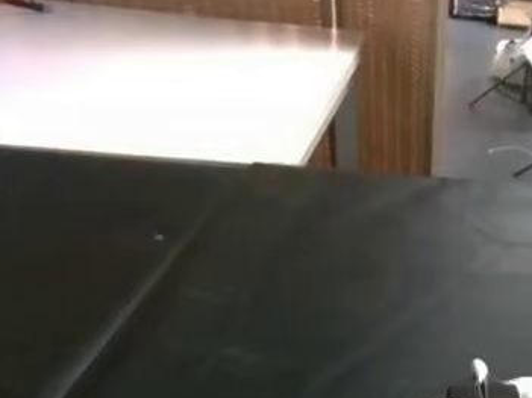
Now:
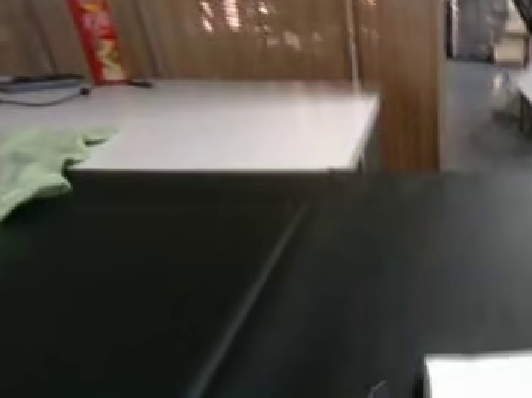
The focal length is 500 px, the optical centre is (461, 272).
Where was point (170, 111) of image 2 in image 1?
[58, 48]
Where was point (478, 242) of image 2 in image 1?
[497, 341]
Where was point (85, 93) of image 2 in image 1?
out of view
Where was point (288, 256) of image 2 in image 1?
[125, 359]
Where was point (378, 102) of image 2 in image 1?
[357, 57]
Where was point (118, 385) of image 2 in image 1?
out of view
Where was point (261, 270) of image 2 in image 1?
[52, 397]
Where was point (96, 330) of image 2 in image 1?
out of view
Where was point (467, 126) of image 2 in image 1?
[465, 93]
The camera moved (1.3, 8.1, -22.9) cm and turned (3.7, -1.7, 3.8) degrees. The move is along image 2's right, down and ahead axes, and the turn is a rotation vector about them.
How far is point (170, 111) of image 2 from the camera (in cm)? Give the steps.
Same point in image 1: (58, 48)
Lens distortion: too large to triangulate
Depth by eye ≈ 89.0 cm
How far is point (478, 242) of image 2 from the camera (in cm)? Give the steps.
Same point in image 1: (497, 341)
Lens distortion: small
With the camera's turn undone = (497, 341) rotated by (-3.7, 1.7, -3.8) degrees = (518, 371)
Parallax in y = 371 - 242 = 129 px
Pixels from centre = 371 - 272 = 99 px
Depth = (focal length · move down - pixels from centre · move ahead) / parallax = (500 · 8.1 - 99 · (-22.9)) / 129 = (4050 - (-2267.1)) / 129 = 6317.1 / 129 = 49.0 cm
